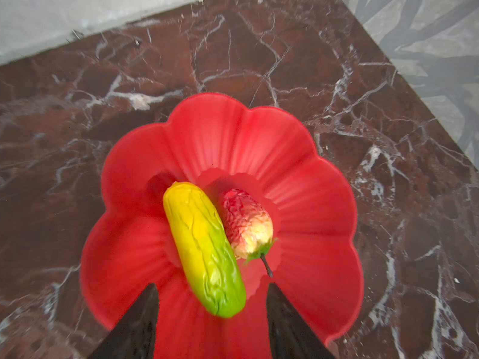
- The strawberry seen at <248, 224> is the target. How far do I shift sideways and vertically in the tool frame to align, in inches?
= 1.3 to the right / 1.1 down
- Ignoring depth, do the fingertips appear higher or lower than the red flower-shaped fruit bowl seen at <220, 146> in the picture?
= lower
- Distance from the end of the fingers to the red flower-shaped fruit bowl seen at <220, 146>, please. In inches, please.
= 6.4
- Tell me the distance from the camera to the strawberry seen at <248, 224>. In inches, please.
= 7.2
